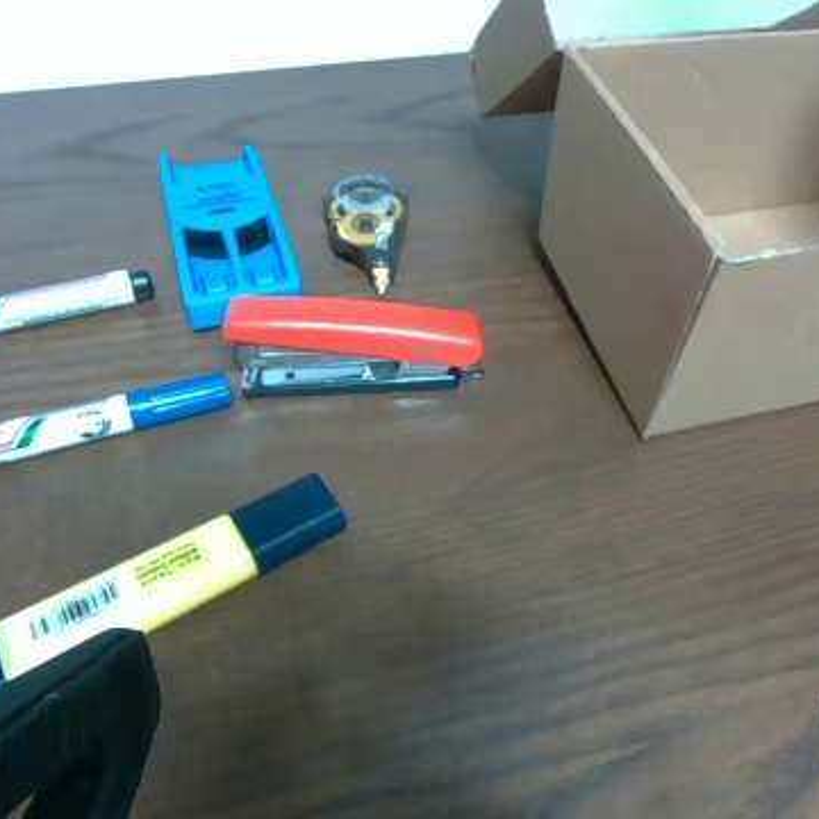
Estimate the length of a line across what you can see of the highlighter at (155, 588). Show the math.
True size ≈ 2.3 cm
Endpoints: (140, 556), (170, 620)
Apparent size = √((170 − 140)² + (620 − 556)²) = 71 px
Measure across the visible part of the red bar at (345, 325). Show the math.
True size ≈ 10.1 cm
Endpoints: (228, 312), (481, 341)
Apparent size = √((481 − 228)² + (341 − 312)²) = 255 px
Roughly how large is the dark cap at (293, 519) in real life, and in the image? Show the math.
True size ≈ 3.1 cm
Endpoints: (247, 543), (332, 500)
Apparent size = √((332 − 247)² + (543 − 500)²) = 95 px
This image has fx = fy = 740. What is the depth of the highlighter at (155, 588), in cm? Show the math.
Distance = focal length × true size / apparent size = 740 × 2.3 / 71 = 24.0 cm
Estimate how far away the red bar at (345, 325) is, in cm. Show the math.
Distance = focal length × true size / apparent size = 740 × 10.1 / 255 = 29.3 cm
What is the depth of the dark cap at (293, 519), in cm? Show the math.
Distance = focal length × true size / apparent size = 740 × 3.1 / 95 = 24.1 cm
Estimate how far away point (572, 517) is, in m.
0.28
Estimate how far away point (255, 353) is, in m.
0.30
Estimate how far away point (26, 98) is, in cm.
50.0
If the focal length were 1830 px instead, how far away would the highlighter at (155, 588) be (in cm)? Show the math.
Distance = focal length × true size / apparent size = 1830 × 2.3 / 71 = 59.3 cm
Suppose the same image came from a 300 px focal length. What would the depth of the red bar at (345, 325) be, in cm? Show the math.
Distance = focal length × true size / apparent size = 300 × 10.1 / 255 = 11.9 cm
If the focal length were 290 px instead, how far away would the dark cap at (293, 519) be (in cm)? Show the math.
Distance = focal length × true size / apparent size = 290 × 3.1 / 95 = 9.5 cm
